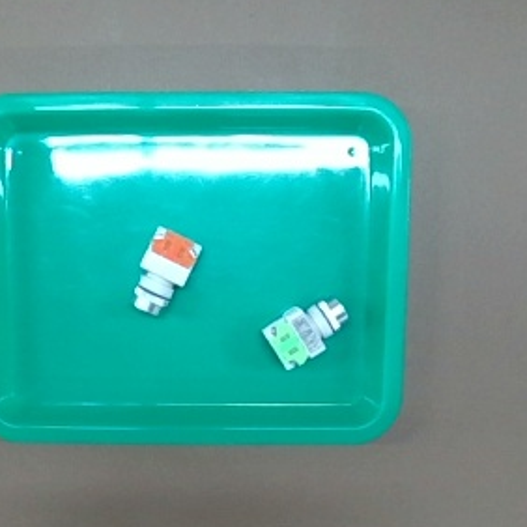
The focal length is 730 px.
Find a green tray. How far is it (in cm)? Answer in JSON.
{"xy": [286, 182], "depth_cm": 56.4}
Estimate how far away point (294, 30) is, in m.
0.548
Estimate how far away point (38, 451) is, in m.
0.594
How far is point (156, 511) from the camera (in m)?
0.598
